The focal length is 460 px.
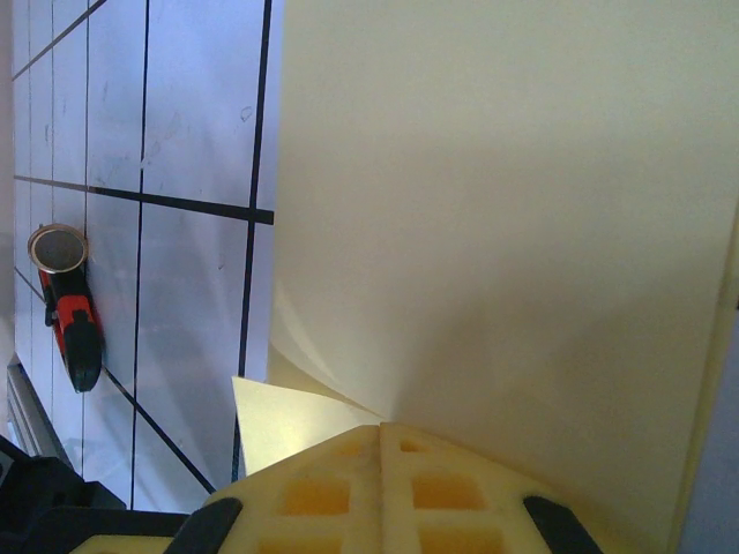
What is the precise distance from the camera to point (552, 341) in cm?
7.3

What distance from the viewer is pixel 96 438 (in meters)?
0.279

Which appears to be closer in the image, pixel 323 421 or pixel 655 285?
pixel 655 285

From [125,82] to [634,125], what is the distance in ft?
0.760

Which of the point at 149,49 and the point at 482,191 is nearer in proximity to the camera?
the point at 482,191

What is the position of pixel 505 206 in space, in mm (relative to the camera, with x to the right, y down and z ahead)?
(23, -13, 78)

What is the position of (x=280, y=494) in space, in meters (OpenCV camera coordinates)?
(-0.013, 0.031, 0.067)

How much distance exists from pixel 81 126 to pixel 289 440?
0.266 m

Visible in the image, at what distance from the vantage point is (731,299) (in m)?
0.056

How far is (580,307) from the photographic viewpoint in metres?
0.069

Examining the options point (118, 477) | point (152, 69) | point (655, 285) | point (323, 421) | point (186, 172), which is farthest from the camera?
point (118, 477)

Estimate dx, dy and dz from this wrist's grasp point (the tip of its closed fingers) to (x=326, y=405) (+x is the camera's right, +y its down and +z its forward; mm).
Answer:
(-12, -5, 16)

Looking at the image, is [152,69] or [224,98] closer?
[224,98]

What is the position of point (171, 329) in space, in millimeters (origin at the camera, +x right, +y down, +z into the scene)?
(-81, 19, 186)

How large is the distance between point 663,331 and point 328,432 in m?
0.075

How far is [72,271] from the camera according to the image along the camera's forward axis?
0.275 meters

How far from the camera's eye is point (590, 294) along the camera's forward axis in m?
0.068

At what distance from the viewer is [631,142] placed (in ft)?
0.209

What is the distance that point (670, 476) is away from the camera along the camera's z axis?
0.202ft

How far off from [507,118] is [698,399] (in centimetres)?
5.1

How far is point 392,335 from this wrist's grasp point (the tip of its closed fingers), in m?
0.024

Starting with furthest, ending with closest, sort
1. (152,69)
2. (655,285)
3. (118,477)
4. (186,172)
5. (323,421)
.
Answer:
(118,477)
(152,69)
(186,172)
(323,421)
(655,285)

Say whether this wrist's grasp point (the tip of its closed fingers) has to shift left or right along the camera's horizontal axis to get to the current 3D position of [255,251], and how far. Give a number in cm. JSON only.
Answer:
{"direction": "left", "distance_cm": 3.6}

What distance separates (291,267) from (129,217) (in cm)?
13.8

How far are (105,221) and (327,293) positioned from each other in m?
0.196

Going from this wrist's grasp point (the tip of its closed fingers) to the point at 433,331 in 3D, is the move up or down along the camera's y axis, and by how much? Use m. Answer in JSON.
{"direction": "up", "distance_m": 0.025}

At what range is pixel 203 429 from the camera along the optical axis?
0.548 ft
